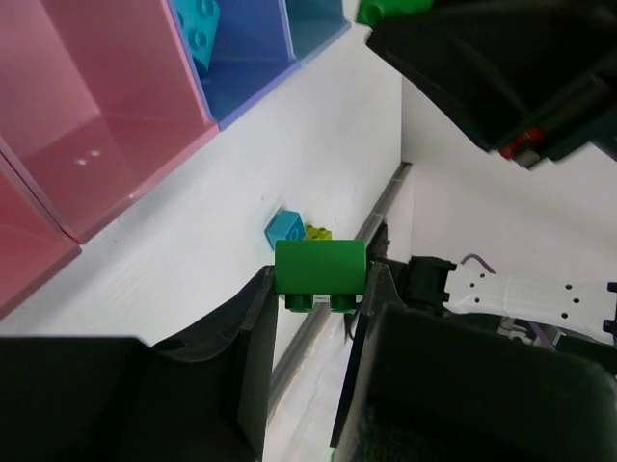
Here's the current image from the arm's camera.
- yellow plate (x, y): Yellow plate not found
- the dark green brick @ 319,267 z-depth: 13 centimetres
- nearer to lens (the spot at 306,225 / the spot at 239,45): The spot at 239,45
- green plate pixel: Not in view
